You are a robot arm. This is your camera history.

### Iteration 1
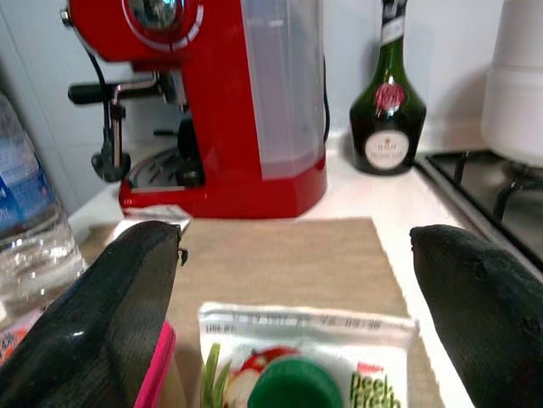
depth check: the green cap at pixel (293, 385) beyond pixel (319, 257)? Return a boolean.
False
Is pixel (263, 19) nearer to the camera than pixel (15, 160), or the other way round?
pixel (15, 160)
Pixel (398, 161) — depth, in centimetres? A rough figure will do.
45

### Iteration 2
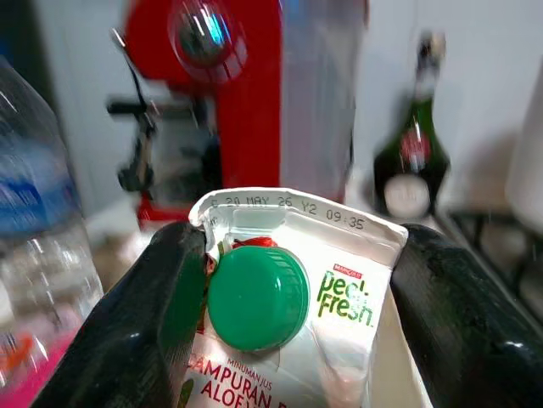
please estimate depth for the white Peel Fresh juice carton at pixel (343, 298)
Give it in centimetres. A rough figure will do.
9
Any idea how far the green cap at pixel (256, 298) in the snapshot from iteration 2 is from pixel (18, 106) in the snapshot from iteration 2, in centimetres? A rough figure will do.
21
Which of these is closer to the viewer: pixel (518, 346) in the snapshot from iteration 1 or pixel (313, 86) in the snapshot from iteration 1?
pixel (518, 346) in the snapshot from iteration 1
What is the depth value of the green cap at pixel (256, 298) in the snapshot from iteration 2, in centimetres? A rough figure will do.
8
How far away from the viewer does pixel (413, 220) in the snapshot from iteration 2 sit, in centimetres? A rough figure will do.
46
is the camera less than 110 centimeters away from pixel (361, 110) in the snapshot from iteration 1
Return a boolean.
True
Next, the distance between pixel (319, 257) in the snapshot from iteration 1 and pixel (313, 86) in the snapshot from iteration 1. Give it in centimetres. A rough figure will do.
18
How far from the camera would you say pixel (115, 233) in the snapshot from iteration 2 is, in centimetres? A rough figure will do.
43
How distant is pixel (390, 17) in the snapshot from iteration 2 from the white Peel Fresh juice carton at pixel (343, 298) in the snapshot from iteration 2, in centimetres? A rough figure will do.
51
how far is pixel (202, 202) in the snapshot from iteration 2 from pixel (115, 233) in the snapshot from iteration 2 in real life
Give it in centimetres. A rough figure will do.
38
